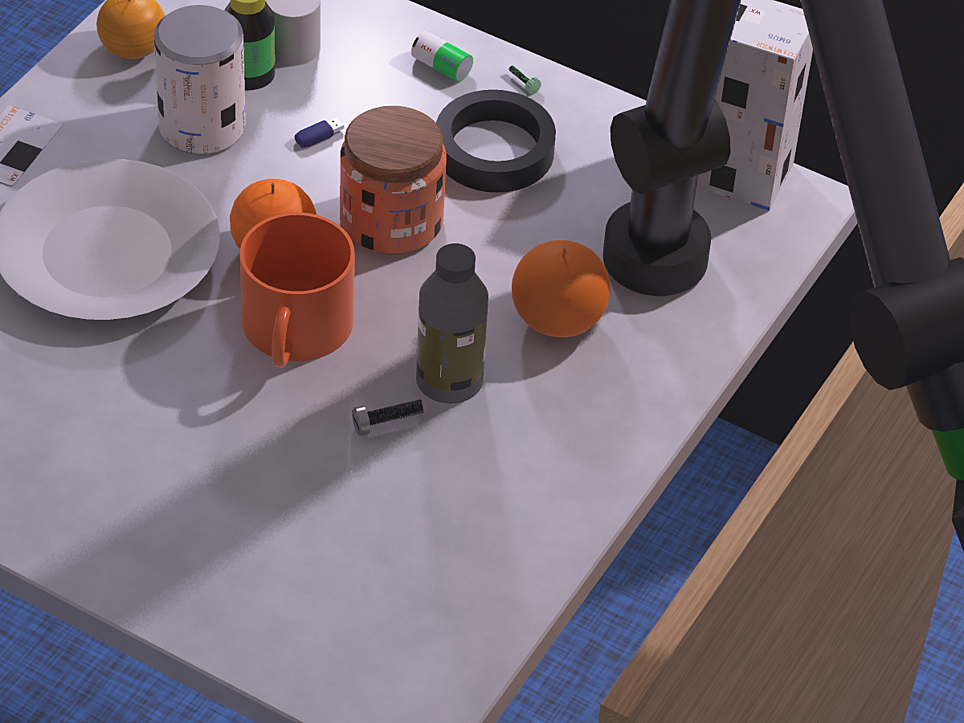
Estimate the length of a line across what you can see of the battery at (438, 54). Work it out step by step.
True size ≈ 5.5 cm
Edge pixels: (415, 41), (469, 71)
Apparent size = sqrt((469 - 415)^2 + (71 - 41)^2) = 62 px
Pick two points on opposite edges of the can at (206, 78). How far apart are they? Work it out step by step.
True size ≈ 7.2 cm
Edge pixels: (157, 81), (243, 77)
Apparent size = sqrt((243 - 157)^2 + (81 - 77)^2) = 86 px
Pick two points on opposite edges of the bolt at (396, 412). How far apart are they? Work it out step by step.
True size ≈ 5.8 cm
Edge pixels: (354, 422), (423, 406)
Apparent size = sqrt((423 - 354)^2 + (422 - 406)^2) = 71 px
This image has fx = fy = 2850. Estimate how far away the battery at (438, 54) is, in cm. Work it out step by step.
Distance = focal length * true size / apparent size = 2850 * 5.5 / 62 = 252.8 cm
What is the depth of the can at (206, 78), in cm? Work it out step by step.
Distance = focal length * true size / apparent size = 2850 * 7.2 / 86 = 238.6 cm
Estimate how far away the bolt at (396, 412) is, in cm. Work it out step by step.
Distance = focal length * true size / apparent size = 2850 * 5.8 / 71 = 232.8 cm
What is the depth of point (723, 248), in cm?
238.2
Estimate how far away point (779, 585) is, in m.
2.05
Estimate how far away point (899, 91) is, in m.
1.85
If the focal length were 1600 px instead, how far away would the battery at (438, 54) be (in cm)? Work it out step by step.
Distance = focal length * true size / apparent size = 1600 * 5.5 / 62 = 141.9 cm
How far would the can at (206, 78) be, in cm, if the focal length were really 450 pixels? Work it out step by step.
Distance = focal length * true size / apparent size = 450 * 7.2 / 86 = 37.7 cm
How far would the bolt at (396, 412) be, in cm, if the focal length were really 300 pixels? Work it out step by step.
Distance = focal length * true size / apparent size = 300 * 5.8 / 71 = 24.5 cm
